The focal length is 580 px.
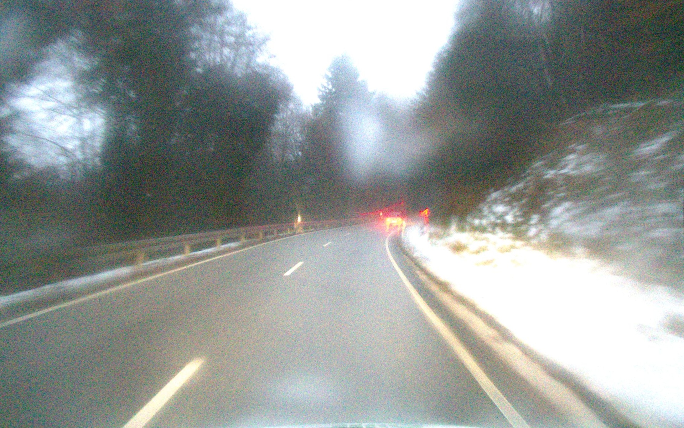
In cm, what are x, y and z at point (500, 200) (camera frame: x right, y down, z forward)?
(460, -28, 1729)

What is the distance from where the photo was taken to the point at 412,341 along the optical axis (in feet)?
23.6

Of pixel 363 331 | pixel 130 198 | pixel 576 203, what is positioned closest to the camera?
pixel 363 331

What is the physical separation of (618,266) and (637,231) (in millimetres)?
582

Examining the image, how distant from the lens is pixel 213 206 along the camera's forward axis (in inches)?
1366

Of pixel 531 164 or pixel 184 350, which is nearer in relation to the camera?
pixel 184 350

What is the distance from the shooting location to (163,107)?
27839 mm

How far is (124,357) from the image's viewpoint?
237 inches

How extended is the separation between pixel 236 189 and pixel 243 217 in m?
2.04

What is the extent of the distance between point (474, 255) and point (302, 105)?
21.8 m

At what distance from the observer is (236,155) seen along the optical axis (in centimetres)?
3548

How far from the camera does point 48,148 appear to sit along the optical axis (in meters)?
18.3

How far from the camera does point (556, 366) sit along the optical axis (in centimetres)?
568

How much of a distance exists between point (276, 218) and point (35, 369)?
52438 millimetres

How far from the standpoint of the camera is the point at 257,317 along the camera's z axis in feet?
27.1

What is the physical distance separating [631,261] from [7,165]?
50.4ft

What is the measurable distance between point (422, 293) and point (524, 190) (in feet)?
14.3

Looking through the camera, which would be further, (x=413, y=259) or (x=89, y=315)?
(x=413, y=259)

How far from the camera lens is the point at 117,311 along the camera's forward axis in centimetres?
864

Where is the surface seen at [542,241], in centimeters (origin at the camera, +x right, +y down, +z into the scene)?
(405, 61, 1195)

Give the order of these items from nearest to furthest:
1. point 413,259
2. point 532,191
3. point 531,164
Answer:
point 532,191
point 531,164
point 413,259

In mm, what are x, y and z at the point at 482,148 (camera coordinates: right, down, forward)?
(9211, -4060, 39244)

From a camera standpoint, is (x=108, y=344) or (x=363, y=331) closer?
(x=108, y=344)
